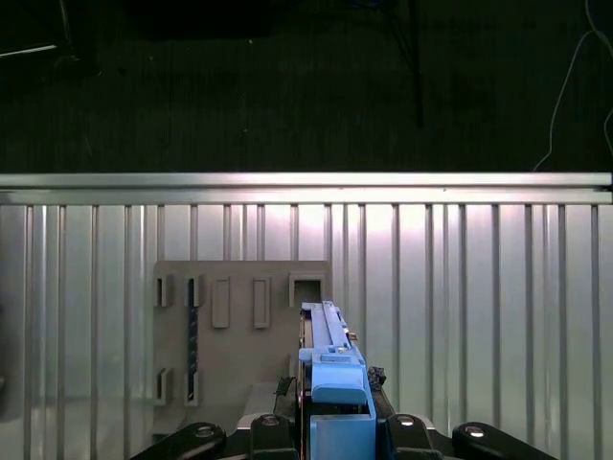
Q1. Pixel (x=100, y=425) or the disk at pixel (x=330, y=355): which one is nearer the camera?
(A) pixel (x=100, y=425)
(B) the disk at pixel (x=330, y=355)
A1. B

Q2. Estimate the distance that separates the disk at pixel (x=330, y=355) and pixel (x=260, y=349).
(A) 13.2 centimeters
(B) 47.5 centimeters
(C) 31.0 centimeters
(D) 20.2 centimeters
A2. C

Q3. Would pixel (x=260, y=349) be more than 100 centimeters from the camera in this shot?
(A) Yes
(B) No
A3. B

